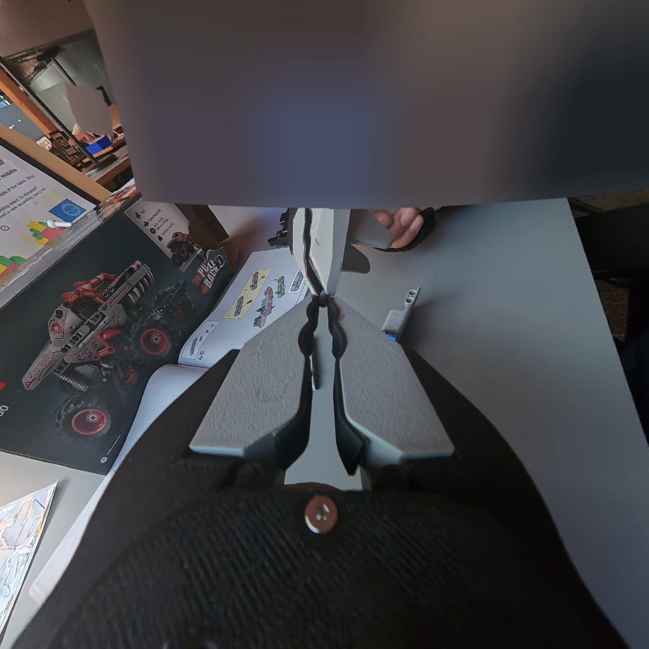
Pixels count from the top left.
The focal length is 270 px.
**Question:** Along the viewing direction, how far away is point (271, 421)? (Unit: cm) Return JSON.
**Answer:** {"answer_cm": 7.1}

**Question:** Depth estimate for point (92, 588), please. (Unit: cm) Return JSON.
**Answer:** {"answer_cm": 4.3}

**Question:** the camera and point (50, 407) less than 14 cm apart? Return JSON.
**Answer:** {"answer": false}

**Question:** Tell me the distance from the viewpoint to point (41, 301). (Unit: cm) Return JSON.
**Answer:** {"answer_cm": 20.6}

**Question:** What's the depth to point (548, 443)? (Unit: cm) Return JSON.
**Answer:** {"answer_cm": 15.0}

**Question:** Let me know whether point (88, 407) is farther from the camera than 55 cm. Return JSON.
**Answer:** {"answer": false}

